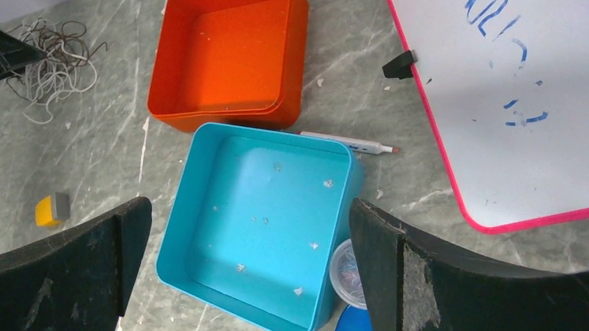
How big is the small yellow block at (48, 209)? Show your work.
Real size ≈ 5.2 cm
Opposite edges: (35, 209), (68, 209)
Size in the image = 68 - 35 = 33 px
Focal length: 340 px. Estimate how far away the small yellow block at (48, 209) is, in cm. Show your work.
Distance = focal length × real size / size in the image = 340 × 5.2 / 33 = 53.6 cm
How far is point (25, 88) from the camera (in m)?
0.662
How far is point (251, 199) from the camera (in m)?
0.403
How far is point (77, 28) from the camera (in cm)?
63.6
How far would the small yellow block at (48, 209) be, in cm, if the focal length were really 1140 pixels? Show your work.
Distance = focal length × real size / size in the image = 1140 × 5.2 / 33 = 179.6 cm
